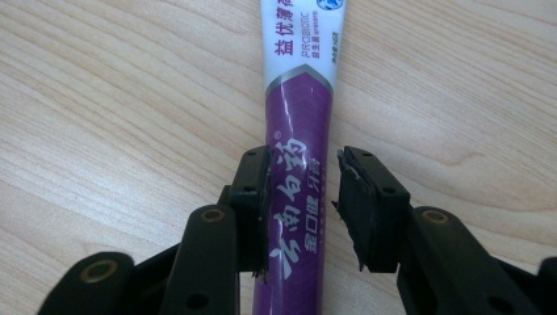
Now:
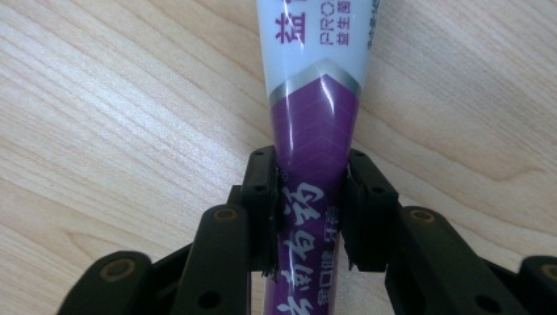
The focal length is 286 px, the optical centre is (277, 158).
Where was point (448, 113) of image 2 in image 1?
[398, 115]
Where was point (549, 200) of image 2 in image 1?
[496, 179]
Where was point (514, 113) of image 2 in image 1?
[447, 112]
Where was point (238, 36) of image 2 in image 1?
[236, 70]
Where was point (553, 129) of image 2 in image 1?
[479, 122]
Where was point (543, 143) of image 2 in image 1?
[475, 133]
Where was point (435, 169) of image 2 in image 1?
[398, 160]
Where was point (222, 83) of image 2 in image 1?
[224, 103]
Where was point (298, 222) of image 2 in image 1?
[291, 197]
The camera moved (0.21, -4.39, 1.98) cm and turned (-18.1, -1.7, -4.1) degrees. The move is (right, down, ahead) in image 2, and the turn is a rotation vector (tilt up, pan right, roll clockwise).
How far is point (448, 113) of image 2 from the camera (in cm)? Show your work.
In image 1: (398, 115)
Lens distortion: small
Corrected for the turn = (398, 115) rotated by (18.1, 1.7, 4.1) degrees = (428, 24)
Parallax in y = 24 − 113 = -89 px
Pixels from centre = 24 − 158 = -134 px
Depth = (focal length × move down − pixels from centre × move ahead) / parallax = (286 × (-4.39) − (-134) × 1.98) / (-89) = (-1255.54 − (-265.32)) / (-89) = -990.22 / (-89) = 11.1 cm
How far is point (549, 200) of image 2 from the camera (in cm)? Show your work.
In image 1: (496, 179)
Lens distortion: small
Corrected for the turn = (496, 179) rotated by (18.1, 1.7, 4.1) degrees = (515, 104)
Parallax in y = 104 − 200 = -96 px
Pixels from centre = 104 − 158 = -54 px
Depth = (focal length × move down − pixels from centre × move ahead) / parallax = (286 × (-4.39) − (-54) × 1.98) / (-96) = (-1255.54 − (-106.92)) / (-96) = -1148.62 / (-96) = 12.0 cm
